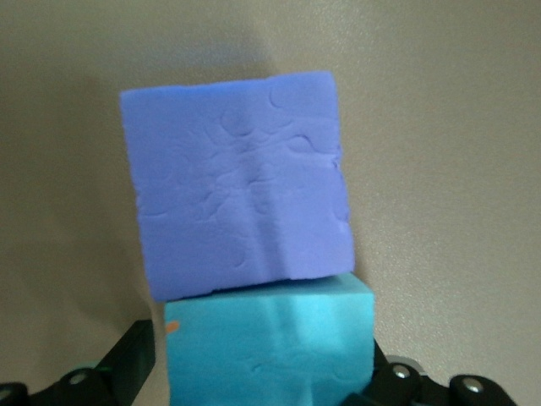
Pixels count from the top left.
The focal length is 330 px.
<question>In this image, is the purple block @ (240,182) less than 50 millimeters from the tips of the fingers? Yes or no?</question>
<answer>no</answer>
